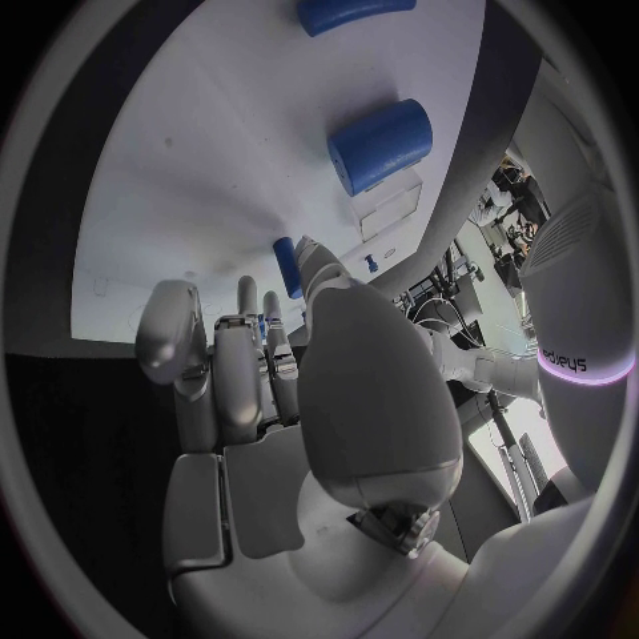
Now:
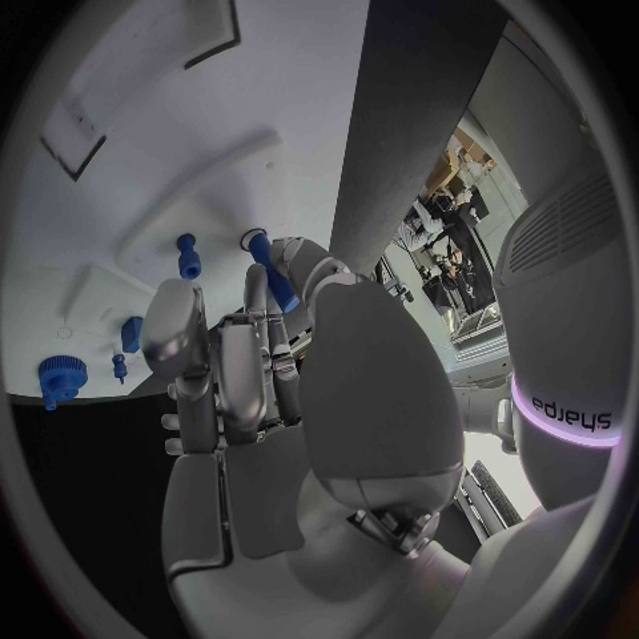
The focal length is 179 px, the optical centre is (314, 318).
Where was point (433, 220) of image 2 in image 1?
[501, 193]
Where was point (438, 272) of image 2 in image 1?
[510, 250]
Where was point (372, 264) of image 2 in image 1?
[443, 251]
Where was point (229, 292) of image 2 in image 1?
[367, 276]
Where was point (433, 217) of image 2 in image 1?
[501, 190]
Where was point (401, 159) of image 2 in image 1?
[461, 196]
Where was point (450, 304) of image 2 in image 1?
[521, 286]
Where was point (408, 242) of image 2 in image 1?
[477, 217]
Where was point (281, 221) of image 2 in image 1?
[401, 243]
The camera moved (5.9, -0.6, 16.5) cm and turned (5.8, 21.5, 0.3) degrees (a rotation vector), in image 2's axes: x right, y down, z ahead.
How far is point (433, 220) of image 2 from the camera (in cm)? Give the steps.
In image 1: (501, 193)
Lens distortion: too large to triangulate
Depth ≈ 176.8 cm
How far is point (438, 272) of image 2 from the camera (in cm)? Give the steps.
In image 1: (510, 250)
Lens distortion: too large to triangulate
Depth ≈ 236.0 cm
